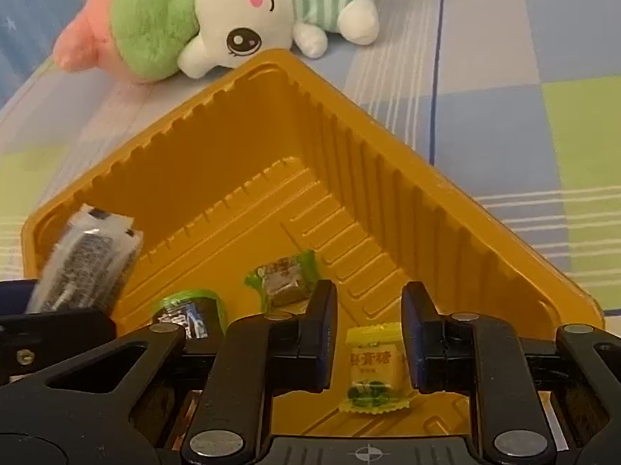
(1) Which side of centre would the dark green-capped sweet appear on in a copy of this photo wrongly mirrored left-to-right twice, left or right? Answer in JSON.
Solution: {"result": "left"}
(2) If you're looking at the green-wrapped candy located at x=286, y=276 in the image and want to look at the dark green-capped sweet next, which way do you shift your gaze, right or left? Answer in JSON.
Solution: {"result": "left"}
